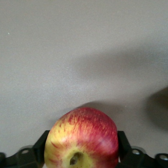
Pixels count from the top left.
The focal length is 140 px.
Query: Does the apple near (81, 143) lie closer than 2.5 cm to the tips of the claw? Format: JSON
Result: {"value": false}
